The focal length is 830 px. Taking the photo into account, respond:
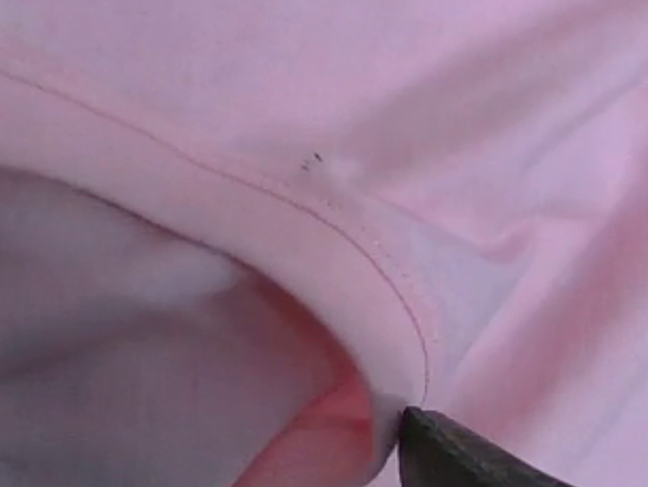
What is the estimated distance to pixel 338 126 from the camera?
6.56 inches

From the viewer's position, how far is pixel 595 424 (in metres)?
0.201

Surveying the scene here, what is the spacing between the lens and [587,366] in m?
0.197

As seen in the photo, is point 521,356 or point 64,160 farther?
point 521,356

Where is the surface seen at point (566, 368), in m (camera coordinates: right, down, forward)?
(0.054, 0.029, 0.196)

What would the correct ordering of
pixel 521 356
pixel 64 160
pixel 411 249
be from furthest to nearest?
1. pixel 521 356
2. pixel 411 249
3. pixel 64 160

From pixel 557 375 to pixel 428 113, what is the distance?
68 millimetres

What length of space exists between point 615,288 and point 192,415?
0.340 ft

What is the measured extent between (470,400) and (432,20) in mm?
81

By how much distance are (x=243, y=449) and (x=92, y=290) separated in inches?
1.73

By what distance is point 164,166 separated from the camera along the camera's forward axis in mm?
149

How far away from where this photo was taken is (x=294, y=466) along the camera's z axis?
16.1cm

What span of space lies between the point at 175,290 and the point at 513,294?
0.256ft

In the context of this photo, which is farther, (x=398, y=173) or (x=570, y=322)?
(x=570, y=322)

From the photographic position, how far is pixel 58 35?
14.3cm

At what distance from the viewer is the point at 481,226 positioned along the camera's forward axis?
7.12 inches

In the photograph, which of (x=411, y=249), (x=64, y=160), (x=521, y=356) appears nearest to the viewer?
(x=64, y=160)

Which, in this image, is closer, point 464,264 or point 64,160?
point 64,160

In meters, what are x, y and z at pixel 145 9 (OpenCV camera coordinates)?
(-0.032, -0.041, 0.149)

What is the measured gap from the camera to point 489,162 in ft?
0.582

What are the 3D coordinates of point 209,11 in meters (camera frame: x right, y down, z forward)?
(-0.021, -0.042, 0.154)

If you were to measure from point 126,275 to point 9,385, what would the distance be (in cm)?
3.0

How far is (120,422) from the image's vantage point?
0.499 feet
